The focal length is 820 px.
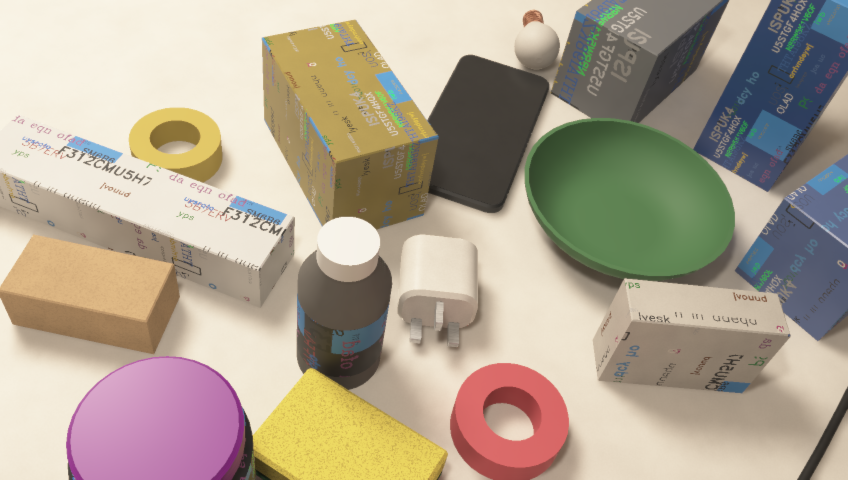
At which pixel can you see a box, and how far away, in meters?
(633, 54), 0.573 meters

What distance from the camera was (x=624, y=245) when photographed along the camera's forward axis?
0.544 m

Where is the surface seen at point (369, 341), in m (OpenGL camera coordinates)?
(-0.028, -0.053, -0.423)

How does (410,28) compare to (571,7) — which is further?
(571,7)

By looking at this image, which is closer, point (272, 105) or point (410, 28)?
point (272, 105)

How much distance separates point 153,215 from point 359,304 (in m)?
0.149

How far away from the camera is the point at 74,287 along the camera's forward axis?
435mm

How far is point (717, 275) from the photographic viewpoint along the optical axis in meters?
0.543

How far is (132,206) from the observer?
0.470m

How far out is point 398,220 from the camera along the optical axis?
533mm

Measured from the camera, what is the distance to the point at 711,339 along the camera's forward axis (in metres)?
0.441

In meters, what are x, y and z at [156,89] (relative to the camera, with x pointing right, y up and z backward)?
(-0.193, 0.108, -0.589)

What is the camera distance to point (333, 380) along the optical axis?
0.444m

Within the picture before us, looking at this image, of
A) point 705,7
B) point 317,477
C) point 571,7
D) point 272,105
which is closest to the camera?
point 317,477

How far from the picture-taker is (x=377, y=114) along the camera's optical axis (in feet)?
1.616

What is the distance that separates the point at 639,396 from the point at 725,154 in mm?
224

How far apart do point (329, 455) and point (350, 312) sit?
71 millimetres

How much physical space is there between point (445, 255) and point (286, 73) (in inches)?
5.95
